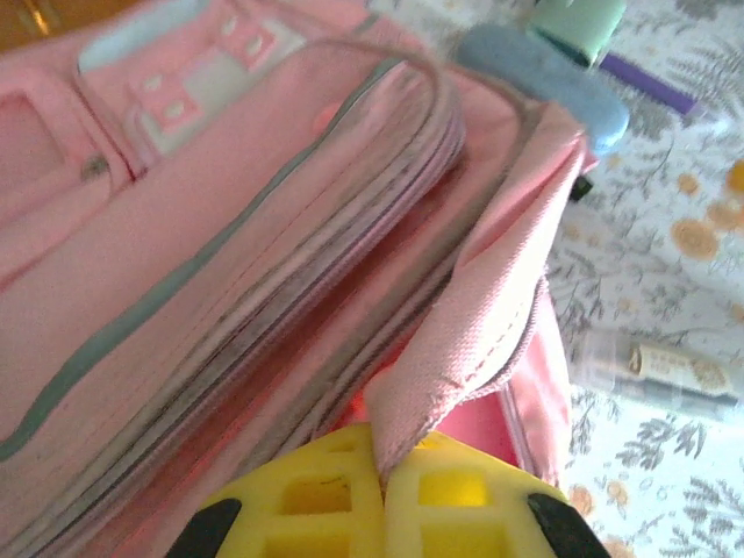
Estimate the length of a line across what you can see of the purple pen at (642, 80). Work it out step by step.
Real span ≈ 9.3 cm
Opposite edges: (604, 59), (692, 109)
Span in pixels = √((692 − 604)² + (109 − 59)²) = 101 px
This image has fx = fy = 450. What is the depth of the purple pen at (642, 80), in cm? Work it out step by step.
Distance = focal length × real span / span in pixels = 450 × 9.3 / 101 = 41.4 cm
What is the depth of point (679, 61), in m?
0.453
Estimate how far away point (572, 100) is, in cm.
36.5
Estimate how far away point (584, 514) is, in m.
0.278
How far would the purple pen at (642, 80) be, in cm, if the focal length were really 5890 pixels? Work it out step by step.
Distance = focal length × real span / span in pixels = 5890 × 9.3 / 101 = 542.3 cm
